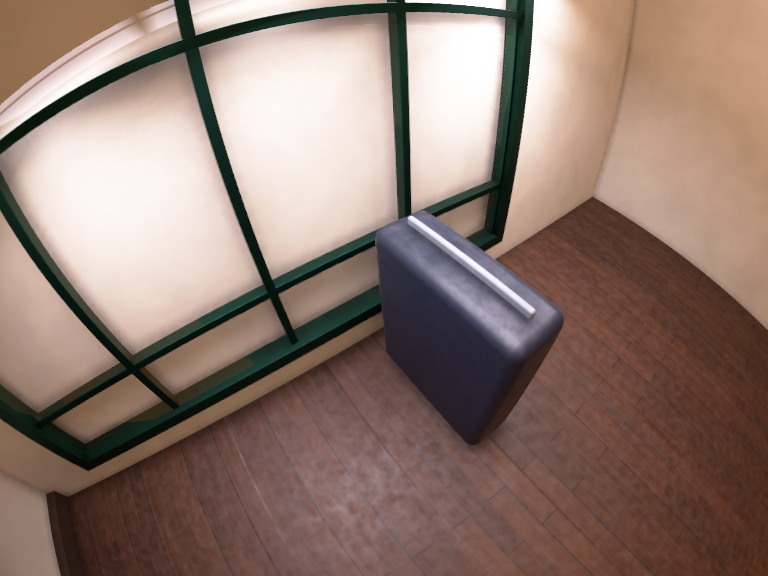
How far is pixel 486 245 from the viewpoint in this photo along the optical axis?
1.58 m

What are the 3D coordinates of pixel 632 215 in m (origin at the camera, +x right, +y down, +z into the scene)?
(2.017, -0.588, 2.163)

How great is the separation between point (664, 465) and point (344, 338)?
1.64 metres

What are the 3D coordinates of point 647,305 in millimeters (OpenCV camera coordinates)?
(1603, 106, 1604)

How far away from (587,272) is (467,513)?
1.55 m

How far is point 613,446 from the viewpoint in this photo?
1104 millimetres

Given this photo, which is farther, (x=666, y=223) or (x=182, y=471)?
(x=666, y=223)

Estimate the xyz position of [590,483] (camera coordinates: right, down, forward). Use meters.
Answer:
(0.836, 0.791, 1.018)

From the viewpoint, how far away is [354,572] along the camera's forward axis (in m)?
0.89

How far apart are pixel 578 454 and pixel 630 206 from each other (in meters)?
2.07

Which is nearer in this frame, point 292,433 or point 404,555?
point 404,555

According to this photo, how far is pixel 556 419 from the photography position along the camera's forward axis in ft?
4.06

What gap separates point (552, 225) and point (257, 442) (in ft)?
7.37

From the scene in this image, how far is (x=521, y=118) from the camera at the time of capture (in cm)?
116.4

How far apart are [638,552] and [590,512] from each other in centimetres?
31.9

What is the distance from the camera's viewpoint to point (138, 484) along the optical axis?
1.07 meters

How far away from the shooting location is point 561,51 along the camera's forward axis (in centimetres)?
118.0

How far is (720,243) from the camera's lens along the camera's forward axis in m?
1.54

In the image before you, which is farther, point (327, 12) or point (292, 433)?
point (292, 433)

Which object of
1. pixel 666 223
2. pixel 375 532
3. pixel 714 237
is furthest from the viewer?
pixel 666 223

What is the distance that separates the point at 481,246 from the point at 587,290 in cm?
77.7

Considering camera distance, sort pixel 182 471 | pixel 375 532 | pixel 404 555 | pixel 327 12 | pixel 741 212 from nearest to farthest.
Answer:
pixel 327 12 < pixel 404 555 < pixel 375 532 < pixel 182 471 < pixel 741 212

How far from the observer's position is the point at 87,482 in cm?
99.0
